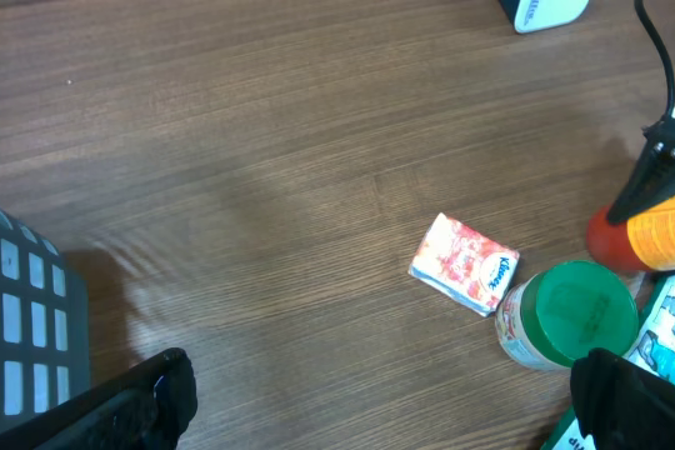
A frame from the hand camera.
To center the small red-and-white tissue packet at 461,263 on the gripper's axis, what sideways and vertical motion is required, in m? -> right: 0.056 m, down: 0.093 m
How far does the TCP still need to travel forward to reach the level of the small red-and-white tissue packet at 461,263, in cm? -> 20.1 cm
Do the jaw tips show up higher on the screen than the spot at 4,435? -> yes
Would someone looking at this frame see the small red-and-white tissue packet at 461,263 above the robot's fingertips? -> yes
